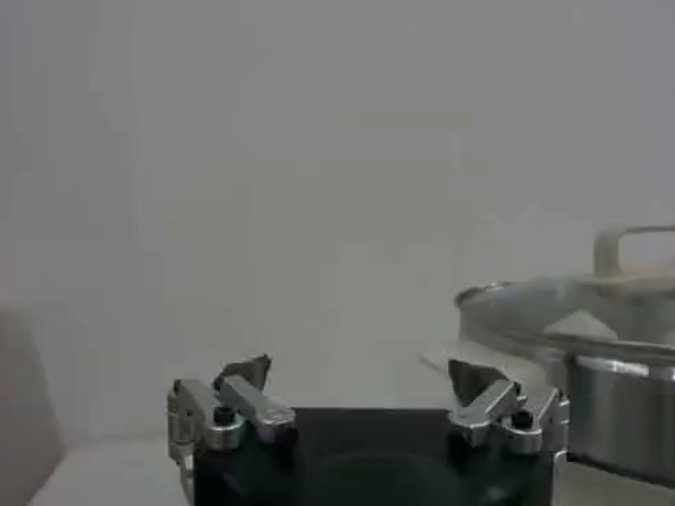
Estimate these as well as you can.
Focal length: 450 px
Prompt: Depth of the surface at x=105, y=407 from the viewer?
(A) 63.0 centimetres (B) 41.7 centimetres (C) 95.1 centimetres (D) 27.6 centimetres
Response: A

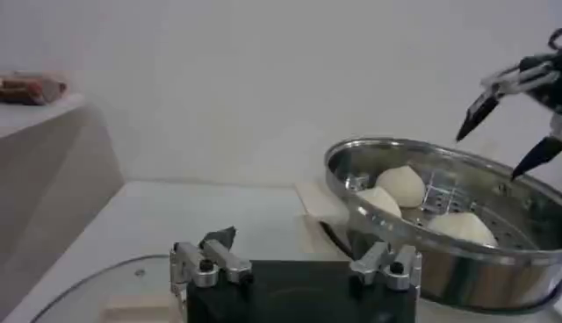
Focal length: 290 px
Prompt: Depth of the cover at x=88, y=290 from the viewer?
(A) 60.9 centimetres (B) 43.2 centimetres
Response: B

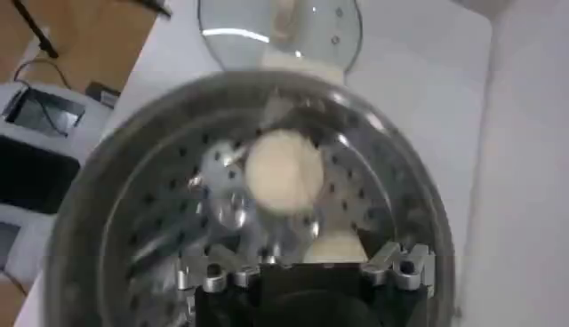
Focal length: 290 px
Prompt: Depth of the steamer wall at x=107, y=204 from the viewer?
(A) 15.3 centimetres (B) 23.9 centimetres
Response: B

